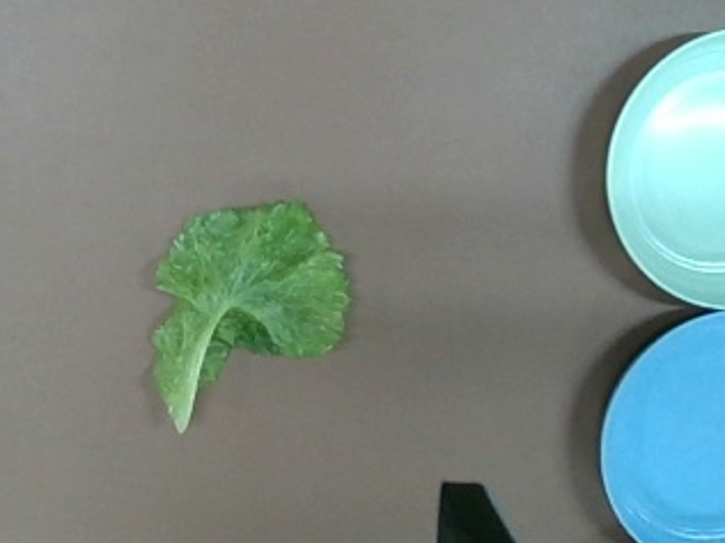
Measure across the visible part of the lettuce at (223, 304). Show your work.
Actual size ≈ 14.0 cm
Endpoints: (153, 343), (328, 247)
Size in pixels = √((328 − 153)² + (343 − 247)²) = 200 px
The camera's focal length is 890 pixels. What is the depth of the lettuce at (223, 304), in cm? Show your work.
Distance from the camera = focal length × actual size ÷ size in pixels = 890 × 14.0 ÷ 200 = 62.3 cm
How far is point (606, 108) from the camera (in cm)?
63.3
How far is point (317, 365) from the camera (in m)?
0.638
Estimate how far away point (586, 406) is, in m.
0.654
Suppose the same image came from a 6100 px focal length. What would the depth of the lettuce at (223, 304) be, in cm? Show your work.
Distance from the camera = focal length × actual size ÷ size in pixels = 6100 × 14.0 ÷ 200 = 427.0 cm
